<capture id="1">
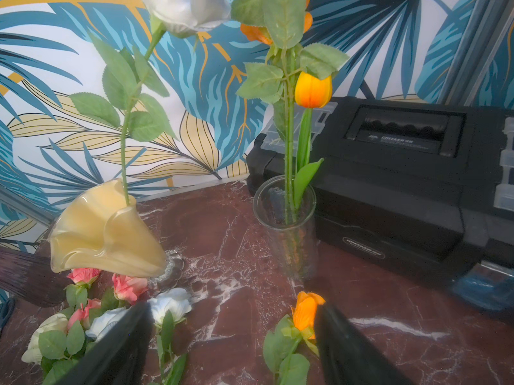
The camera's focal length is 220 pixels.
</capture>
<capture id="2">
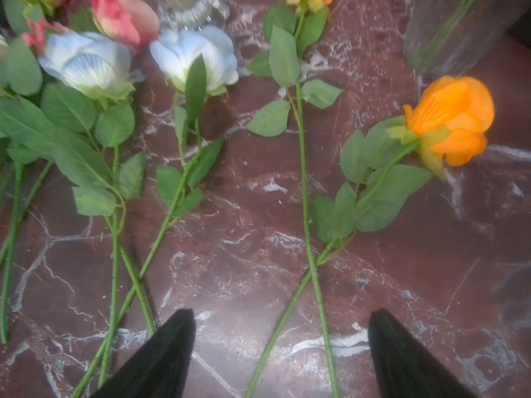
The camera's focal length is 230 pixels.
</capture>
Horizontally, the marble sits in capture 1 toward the right.
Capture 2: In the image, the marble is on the right.
